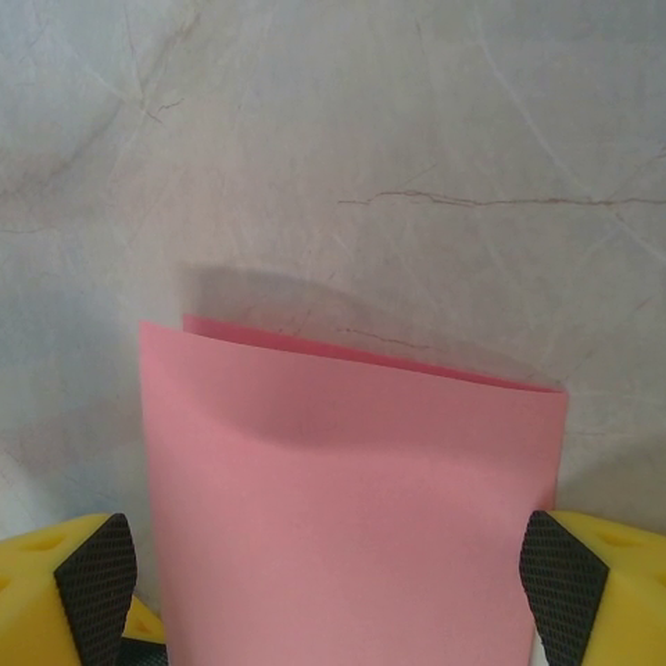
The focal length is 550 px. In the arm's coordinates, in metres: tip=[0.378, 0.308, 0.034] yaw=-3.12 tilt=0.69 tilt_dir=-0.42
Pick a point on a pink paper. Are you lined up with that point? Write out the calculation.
Pink paper: pixel (344, 493)
Spot straight below the gripper: (390, 495)
Offset right in the image ≈ -0.011 m
Offset up in the image ≈ -0.003 m
Image right, in the arm's axes = (cos(yaw), sin(yaw)) = (cos(-3.12), sin(-3.12)) = (-1.000, -0.022)
Image up, in the arm's axes = (-sin(yaw), cos(yaw)) = (0.022, -1.000)
Move = offset right × image right + offset up × image up = -0.011 × (-1.000, -0.022) + (-0.003) × (0.022, -1.000) = (0.011, 0.003) m
Goal = tip + move = (0.378, 0.308) + (0.011, 0.003) = (0.389, 0.311) m
Distance to move = √(0.011² + 0.003²) = 0.011 m
Lined up (within 0.02 m)? 0.011 < 0.02, so yes
